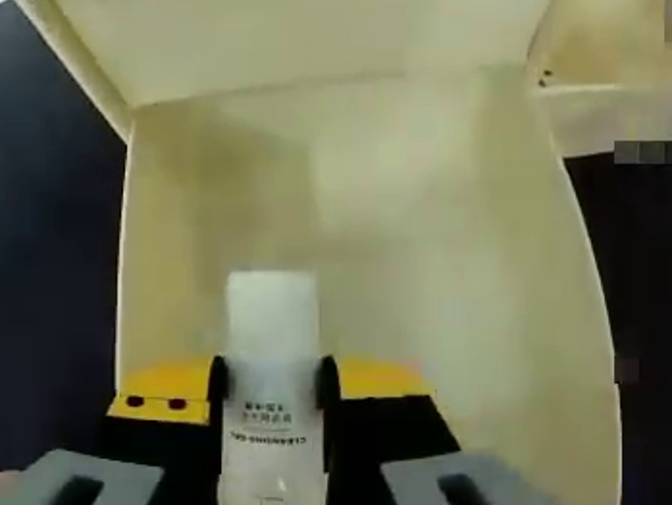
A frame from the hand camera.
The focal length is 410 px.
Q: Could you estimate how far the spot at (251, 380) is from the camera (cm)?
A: 10.9 cm
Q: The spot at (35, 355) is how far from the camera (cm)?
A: 13.8 cm
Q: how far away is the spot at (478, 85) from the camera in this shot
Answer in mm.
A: 114 mm
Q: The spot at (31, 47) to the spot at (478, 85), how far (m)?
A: 0.284 m
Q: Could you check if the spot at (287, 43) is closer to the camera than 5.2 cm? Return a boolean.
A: false
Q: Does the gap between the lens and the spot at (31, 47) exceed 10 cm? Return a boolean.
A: true
